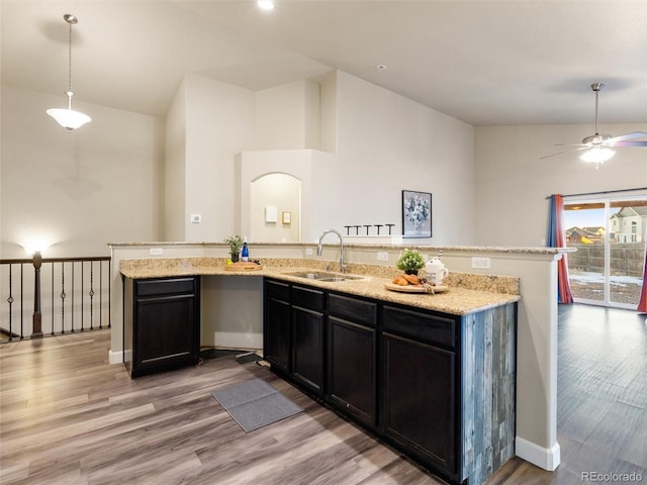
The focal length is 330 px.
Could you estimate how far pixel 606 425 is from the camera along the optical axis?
7.34 ft

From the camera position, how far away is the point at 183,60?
13.9 ft

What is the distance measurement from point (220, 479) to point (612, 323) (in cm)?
581

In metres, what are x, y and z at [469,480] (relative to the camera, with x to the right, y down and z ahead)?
(0.73, 1.18, 1.66)

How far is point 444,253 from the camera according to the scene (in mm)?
2365

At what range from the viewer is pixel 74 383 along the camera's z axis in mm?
2898

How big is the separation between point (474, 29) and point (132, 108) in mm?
5242

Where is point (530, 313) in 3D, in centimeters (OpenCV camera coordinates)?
(117, 40, 188)

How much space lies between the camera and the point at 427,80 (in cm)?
486

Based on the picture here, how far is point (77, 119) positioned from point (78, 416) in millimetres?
2951

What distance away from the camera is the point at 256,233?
530 centimetres

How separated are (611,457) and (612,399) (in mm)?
901

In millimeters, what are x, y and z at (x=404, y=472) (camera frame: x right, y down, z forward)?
(443, 1251, 1817)

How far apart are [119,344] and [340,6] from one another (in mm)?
3990

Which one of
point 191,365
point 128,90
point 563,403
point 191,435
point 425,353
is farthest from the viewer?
point 128,90

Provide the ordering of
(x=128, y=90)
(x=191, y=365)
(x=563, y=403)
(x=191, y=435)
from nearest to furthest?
1. (x=191, y=435)
2. (x=563, y=403)
3. (x=191, y=365)
4. (x=128, y=90)

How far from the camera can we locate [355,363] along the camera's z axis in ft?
7.13

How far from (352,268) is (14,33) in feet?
14.5

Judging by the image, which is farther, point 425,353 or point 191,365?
point 191,365

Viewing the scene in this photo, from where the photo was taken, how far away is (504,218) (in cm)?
694

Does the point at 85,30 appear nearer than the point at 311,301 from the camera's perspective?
No

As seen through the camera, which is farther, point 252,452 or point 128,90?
point 128,90

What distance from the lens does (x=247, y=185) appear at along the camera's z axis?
4.71 m
